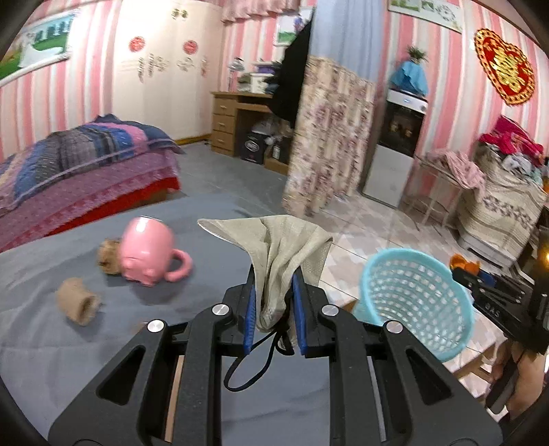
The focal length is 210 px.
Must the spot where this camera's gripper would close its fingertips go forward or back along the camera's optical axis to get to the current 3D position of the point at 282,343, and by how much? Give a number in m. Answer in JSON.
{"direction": "back", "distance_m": 0.023}

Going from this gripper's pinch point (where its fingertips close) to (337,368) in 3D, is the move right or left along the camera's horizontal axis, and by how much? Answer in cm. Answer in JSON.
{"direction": "right", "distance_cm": 1.9}

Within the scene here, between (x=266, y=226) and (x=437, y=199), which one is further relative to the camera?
(x=437, y=199)

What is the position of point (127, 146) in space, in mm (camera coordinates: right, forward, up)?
(-765, 860, 374)

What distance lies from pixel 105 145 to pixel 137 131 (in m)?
0.22

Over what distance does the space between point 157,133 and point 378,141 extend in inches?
64.98

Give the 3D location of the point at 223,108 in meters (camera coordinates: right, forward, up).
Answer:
(-0.551, 2.051, 1.192)

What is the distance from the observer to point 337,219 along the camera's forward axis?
140.3 cm

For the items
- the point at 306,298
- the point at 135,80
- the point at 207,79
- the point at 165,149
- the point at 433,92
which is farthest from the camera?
the point at 207,79

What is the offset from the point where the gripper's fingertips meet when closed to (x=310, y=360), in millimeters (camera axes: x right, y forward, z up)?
(40, 62, -122)

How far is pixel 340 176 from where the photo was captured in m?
1.43

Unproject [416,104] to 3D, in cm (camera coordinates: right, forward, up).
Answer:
(113.2, 122.9, 90.9)

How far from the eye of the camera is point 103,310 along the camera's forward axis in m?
0.19

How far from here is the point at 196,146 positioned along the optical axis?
2521 millimetres

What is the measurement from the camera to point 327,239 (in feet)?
0.43

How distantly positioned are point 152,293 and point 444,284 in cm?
52.2

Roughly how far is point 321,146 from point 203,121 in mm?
2229

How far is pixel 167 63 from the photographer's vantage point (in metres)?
1.78

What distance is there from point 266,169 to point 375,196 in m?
1.05

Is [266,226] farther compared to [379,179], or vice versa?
[379,179]

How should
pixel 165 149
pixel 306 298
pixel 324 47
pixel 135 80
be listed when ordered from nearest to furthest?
1. pixel 306 298
2. pixel 324 47
3. pixel 165 149
4. pixel 135 80

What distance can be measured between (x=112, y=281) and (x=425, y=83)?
2156 millimetres

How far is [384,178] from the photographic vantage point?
1.64 metres

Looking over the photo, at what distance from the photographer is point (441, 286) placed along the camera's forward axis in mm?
325

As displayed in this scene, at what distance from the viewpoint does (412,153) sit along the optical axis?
1438mm

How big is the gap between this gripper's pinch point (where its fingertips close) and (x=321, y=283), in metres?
0.86
